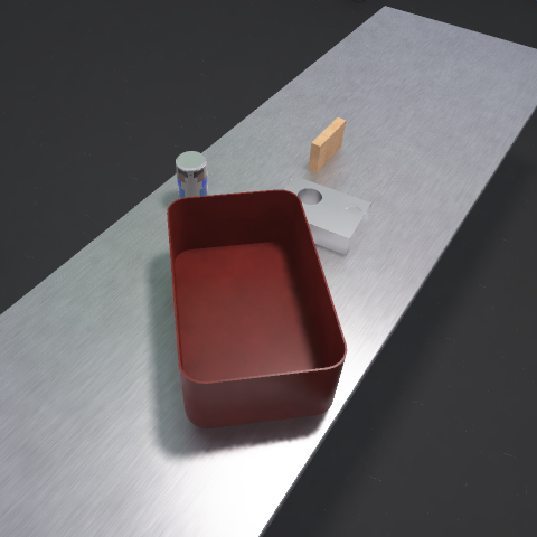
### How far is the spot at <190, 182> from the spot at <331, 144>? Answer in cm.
37.9

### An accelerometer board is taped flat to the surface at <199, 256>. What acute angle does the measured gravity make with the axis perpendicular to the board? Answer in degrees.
0

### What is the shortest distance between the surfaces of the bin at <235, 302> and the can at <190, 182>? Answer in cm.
11.1

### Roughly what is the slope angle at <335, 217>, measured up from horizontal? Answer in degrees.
0

